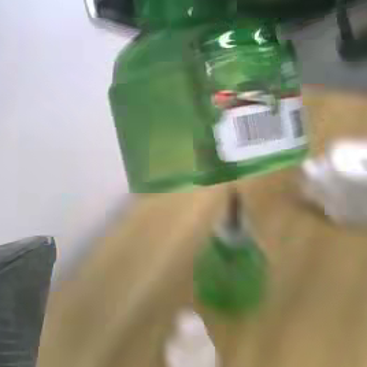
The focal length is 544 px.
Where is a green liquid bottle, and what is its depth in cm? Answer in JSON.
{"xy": [207, 113], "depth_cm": 10.2}
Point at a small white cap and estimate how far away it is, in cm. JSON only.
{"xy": [191, 356], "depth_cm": 28.6}
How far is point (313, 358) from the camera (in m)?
0.292
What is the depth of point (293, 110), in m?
0.107
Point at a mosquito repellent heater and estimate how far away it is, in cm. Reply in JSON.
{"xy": [356, 180], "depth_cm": 37.7}
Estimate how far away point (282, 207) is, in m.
0.402
